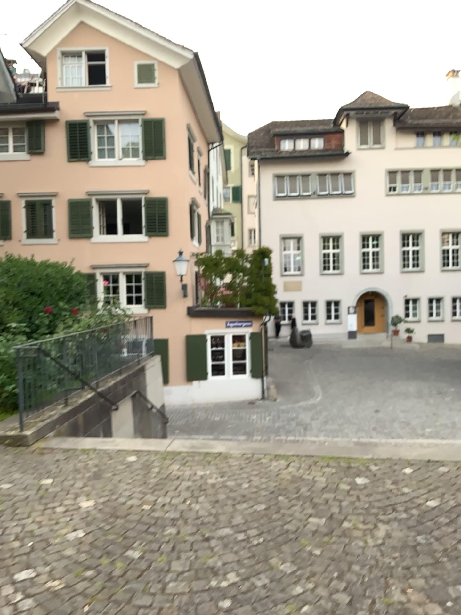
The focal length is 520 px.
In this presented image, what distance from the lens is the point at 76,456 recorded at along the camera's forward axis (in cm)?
489

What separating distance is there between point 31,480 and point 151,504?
1.18 m

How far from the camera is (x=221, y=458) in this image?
4.83 meters

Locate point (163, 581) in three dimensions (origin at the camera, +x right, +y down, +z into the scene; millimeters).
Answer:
(-378, 1528, 2869)

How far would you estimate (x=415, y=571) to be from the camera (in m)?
2.93

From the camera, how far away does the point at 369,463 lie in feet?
15.2

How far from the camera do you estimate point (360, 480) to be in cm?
426

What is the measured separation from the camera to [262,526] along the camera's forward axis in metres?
3.51

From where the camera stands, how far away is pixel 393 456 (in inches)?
188

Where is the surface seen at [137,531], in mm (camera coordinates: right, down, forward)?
(-627, 1491, 3428)

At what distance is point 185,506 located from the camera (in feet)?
12.5

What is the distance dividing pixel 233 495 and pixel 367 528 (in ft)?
3.46

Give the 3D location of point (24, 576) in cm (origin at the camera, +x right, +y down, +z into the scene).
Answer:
(-116, 152, 290)

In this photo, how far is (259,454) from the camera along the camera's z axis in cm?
492
